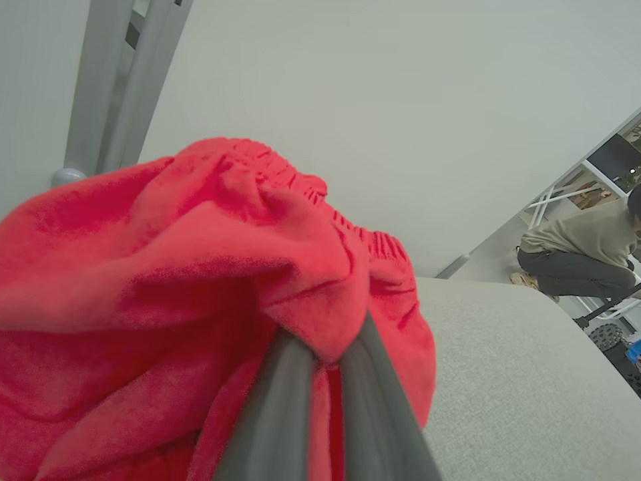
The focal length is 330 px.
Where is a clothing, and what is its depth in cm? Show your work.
Location: (594, 234)
Edge pixels: (594, 258), (603, 204)
Size in pixels = sqrt((603 - 594)^2 + (258 - 204)^2) = 55 px
Physical size ≈ 26.2 cm
Depth = focal length * physical size / size in pixels = 330 * 26.2 / 55 = 157.2 cm
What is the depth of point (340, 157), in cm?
54.4
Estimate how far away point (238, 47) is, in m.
0.374
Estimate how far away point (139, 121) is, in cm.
39.9
